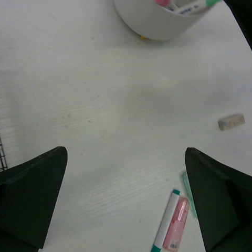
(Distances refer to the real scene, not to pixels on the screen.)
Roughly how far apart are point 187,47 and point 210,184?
1.067ft

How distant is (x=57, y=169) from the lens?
137mm

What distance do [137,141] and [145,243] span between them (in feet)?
0.521

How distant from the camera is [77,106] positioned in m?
0.301

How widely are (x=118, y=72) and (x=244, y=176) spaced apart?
267mm

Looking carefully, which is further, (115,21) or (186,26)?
(115,21)

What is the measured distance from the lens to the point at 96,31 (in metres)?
0.319

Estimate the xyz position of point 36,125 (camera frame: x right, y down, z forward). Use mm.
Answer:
(-121, -1, 282)

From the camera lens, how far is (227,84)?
1.281 feet

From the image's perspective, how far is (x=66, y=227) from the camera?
11.13 inches

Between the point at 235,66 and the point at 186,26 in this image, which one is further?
the point at 235,66

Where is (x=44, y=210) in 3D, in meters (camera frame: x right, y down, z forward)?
(-0.046, 0.048, 0.117)

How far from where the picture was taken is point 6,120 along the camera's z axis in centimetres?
27.2

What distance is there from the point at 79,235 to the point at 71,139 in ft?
0.443

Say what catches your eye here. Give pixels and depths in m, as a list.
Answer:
- pen cup (158,24): 0.280 m
- highlighter (174,231): 0.321 m

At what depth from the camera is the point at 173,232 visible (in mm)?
321

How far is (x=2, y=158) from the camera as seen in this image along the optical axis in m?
0.266

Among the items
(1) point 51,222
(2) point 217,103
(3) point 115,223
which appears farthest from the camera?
(2) point 217,103
